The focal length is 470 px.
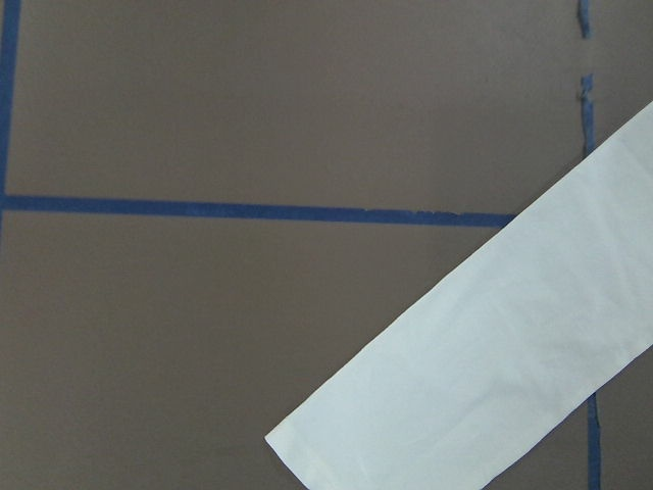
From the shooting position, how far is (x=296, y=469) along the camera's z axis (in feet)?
0.996

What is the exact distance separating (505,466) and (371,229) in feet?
0.609

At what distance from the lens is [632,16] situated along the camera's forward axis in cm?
36.0

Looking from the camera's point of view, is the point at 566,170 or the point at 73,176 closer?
the point at 73,176

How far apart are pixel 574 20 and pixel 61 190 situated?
1.244 feet

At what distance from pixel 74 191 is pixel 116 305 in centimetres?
7.6

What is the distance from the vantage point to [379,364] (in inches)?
12.42

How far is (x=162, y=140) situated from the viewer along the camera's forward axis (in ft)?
1.000

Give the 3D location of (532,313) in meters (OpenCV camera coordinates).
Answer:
(0.143, 0.046, 0.332)

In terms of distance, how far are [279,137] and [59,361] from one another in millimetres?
196

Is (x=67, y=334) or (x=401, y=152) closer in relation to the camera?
(x=67, y=334)

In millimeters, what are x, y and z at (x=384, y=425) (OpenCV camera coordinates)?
(38, 117, 314)

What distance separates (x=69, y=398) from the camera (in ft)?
0.945

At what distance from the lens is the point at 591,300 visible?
0.339 meters

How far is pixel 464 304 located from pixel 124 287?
223mm

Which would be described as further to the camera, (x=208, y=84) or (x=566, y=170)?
(x=566, y=170)

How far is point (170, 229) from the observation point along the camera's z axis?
302mm

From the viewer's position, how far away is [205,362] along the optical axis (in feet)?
0.986

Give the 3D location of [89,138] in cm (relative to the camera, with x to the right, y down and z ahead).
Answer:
(-15.0, -6.9, 29.9)

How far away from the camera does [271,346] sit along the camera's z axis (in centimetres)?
30.7

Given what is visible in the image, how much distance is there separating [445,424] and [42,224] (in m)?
0.289
